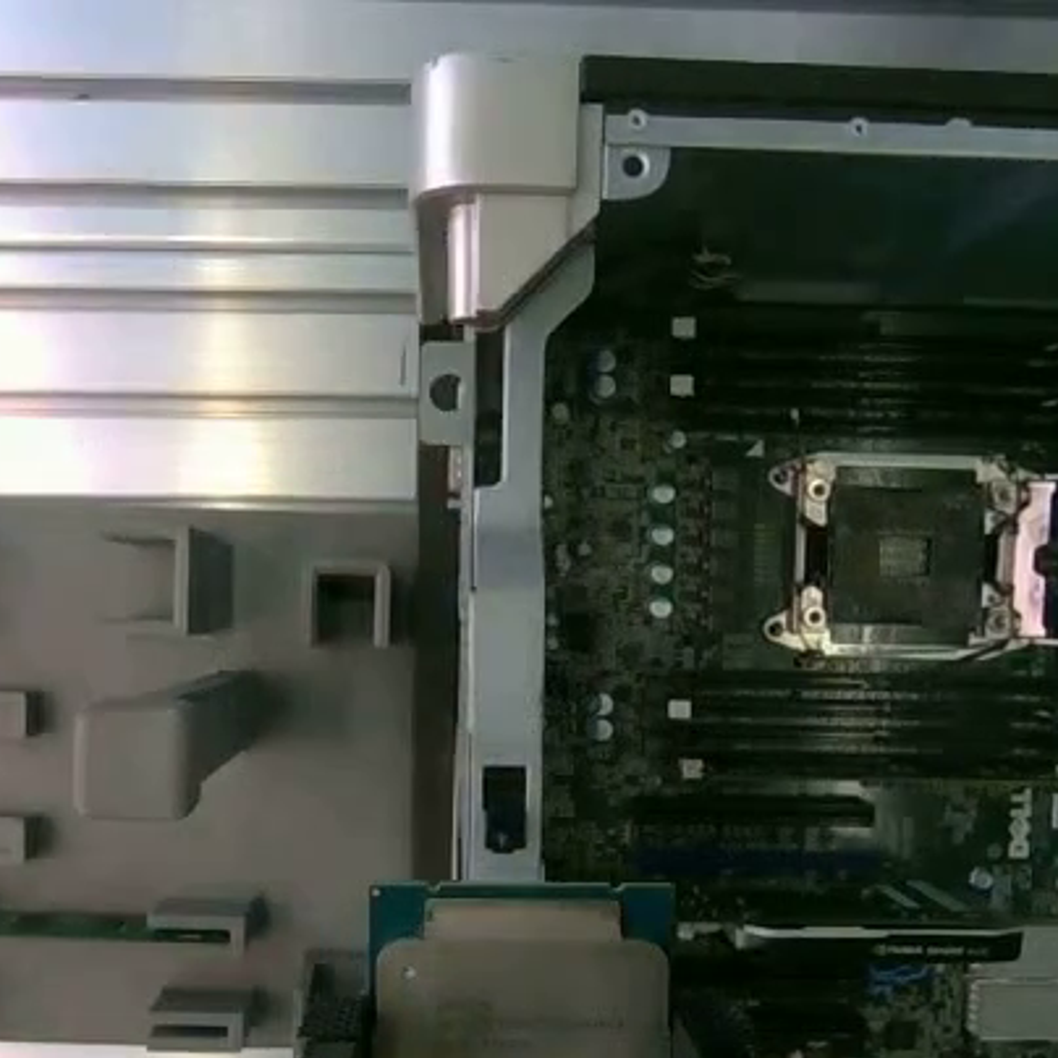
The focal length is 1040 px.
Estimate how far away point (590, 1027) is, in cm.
14.6
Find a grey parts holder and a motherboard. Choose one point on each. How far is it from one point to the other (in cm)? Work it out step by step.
Grey parts holder: at (121, 810), depth ≈ 25.8 cm
Motherboard: at (912, 587), depth ≈ 38.6 cm
Difference across the image ≈ 26.1 cm
Depth difference = 38.6 - 25.8 = 12.8 cm
Distance = √(difference across the image² + depth difference²) = √(26.1² + 12.8²) = 29.1 cm
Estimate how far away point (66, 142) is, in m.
0.389
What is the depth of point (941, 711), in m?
0.388
